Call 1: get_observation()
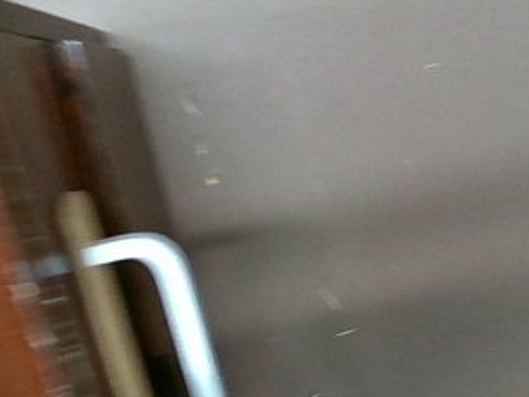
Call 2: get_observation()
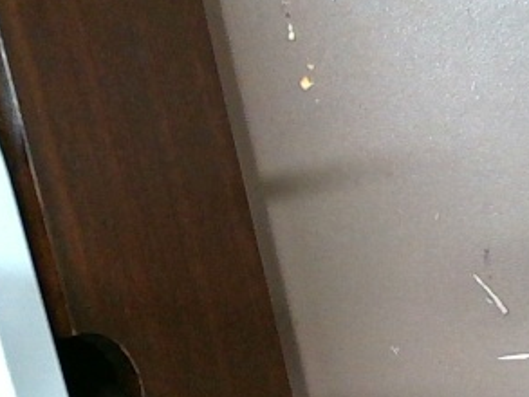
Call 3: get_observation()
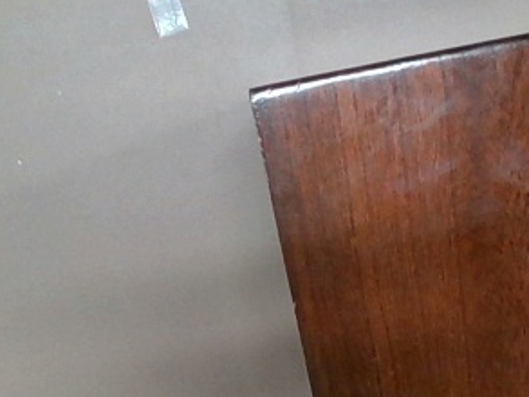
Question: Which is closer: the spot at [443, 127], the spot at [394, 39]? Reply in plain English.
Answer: The spot at [443, 127] is closer.

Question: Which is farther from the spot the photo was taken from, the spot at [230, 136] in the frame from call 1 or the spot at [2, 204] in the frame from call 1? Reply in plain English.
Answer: The spot at [230, 136] in the frame from call 1.

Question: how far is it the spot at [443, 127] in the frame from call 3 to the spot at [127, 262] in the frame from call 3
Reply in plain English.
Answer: I get 31.5 cm.

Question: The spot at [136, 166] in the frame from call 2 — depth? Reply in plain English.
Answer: Approximately 21.1 cm.

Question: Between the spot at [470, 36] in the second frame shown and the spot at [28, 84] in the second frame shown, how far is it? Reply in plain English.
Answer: Best guess: 13.8 cm.

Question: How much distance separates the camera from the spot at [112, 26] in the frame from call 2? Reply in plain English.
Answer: 21.5 cm from the camera.

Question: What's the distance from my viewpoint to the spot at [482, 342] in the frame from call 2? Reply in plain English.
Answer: It's about 24.1 cm away.

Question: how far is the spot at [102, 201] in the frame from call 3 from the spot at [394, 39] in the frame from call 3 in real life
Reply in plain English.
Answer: The distance is about 26.5 cm.

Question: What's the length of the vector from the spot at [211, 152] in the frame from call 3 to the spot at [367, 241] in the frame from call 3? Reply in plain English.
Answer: Looks like 23.3 cm.

